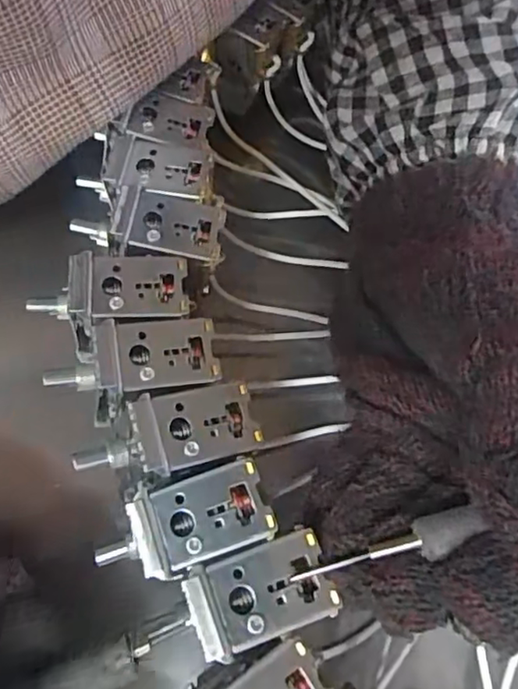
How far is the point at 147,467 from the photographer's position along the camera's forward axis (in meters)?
0.16

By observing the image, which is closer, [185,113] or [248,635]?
[248,635]

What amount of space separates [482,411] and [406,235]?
0.201 feet

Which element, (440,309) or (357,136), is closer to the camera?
(440,309)

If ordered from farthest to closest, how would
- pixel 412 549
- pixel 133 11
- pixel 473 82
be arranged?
pixel 473 82 → pixel 133 11 → pixel 412 549

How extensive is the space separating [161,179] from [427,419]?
12.0cm

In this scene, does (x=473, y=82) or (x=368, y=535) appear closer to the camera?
(x=368, y=535)

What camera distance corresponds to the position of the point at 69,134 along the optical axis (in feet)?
0.65

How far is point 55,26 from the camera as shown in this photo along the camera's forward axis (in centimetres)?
17.1

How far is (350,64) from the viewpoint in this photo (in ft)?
0.81

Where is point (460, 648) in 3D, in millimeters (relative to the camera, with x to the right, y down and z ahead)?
(69, 104, 224)

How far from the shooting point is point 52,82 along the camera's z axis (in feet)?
0.62

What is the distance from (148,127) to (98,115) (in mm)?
21

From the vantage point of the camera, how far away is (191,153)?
0.22 metres

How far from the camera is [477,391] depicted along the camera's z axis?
0.16 metres

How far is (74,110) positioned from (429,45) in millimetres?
127

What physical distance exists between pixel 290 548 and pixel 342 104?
6.37 inches

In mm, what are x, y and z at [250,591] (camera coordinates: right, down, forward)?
(-3, 65, 164)

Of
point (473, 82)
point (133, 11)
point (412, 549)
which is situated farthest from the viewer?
point (473, 82)

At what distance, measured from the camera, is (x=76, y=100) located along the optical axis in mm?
195

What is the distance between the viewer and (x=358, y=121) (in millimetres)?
223

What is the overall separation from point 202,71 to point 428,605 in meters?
0.20

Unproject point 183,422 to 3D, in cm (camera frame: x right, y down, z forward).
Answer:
(-2.2, 2.2, 17.5)
